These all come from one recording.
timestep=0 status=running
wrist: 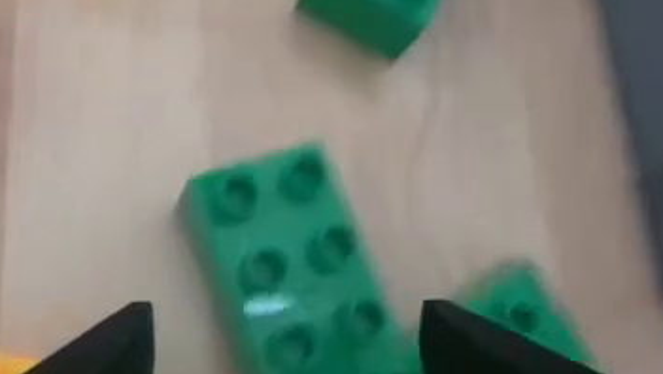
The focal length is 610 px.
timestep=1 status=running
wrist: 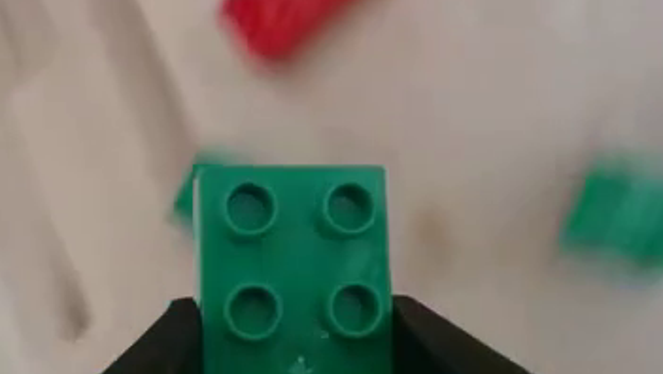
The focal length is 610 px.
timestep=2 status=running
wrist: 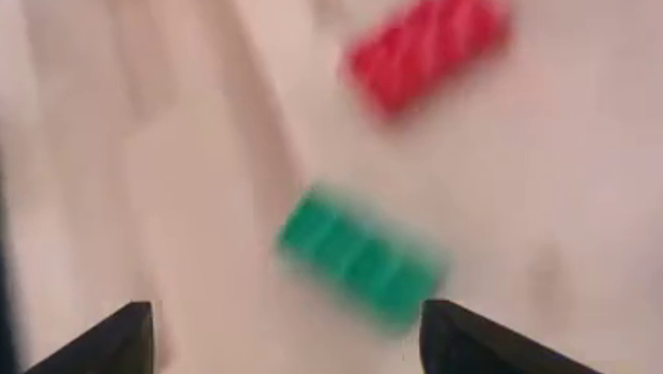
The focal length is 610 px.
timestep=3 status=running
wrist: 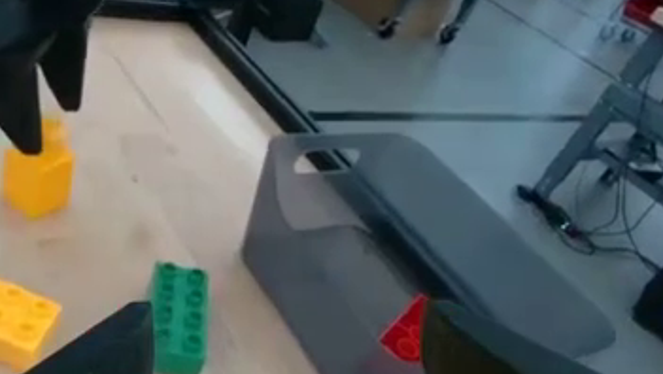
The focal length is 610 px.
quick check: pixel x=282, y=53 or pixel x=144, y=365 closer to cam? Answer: pixel x=144, y=365
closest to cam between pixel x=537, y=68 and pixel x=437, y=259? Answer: pixel x=437, y=259
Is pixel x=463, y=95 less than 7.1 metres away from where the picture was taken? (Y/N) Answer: Y
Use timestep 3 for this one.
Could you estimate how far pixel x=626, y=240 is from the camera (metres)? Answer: 2.72
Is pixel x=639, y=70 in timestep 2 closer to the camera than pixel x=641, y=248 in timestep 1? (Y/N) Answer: N
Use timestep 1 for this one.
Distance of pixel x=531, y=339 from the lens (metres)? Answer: 0.23
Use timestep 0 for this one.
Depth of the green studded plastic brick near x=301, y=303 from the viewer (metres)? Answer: 0.12
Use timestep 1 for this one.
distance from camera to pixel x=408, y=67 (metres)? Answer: 0.24
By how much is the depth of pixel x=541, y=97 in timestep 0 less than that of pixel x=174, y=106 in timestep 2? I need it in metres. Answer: 0.14
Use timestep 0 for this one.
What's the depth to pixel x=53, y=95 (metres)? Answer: 0.14
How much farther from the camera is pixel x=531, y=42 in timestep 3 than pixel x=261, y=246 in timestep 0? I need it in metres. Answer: 4.59
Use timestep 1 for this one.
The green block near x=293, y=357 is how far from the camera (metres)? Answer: 0.10
